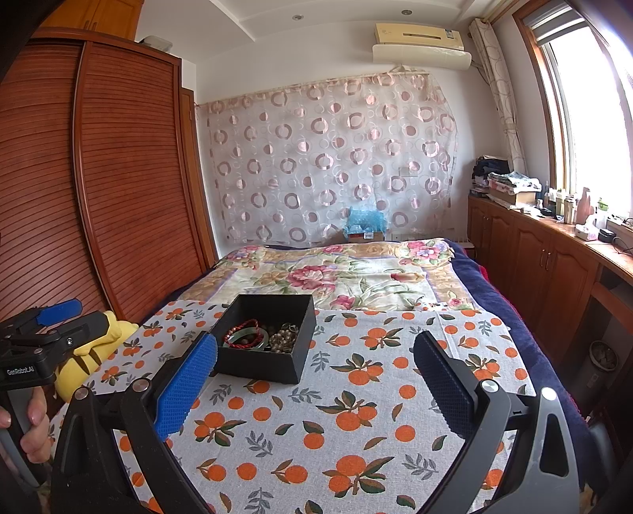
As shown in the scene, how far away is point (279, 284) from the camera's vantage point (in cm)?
118.3

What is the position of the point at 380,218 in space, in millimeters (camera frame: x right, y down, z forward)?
(562, -412, 2031)

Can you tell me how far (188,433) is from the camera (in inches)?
8.17

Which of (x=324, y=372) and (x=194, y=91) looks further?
(x=194, y=91)

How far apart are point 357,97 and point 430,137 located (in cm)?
70.5

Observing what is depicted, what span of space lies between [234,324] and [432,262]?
1.119 m

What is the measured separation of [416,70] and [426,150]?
0.781m

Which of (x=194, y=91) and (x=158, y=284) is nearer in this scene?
(x=158, y=284)

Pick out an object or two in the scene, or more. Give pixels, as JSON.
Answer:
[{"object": "red bracelet", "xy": [241, 336]}]

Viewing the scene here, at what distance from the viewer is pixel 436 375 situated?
0.082 metres

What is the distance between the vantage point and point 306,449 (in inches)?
7.69

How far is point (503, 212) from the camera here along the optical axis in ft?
4.297

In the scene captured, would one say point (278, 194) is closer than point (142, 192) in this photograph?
No

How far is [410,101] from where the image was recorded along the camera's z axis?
160.7 cm

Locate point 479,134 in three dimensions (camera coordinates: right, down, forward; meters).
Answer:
(1.482, -1.194, 1.584)

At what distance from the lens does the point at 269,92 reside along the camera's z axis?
1.766m

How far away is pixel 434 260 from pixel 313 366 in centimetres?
112.7

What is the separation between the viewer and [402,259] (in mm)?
1281
